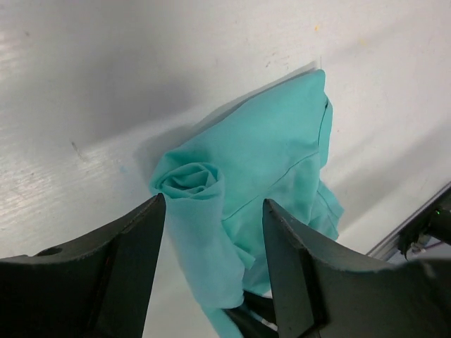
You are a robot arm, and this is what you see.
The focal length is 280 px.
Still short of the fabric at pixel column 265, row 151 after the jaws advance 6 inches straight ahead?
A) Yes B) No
B
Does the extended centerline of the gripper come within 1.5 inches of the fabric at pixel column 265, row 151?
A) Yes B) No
B
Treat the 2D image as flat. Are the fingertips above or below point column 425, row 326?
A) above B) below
A
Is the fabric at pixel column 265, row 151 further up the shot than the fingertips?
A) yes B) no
A
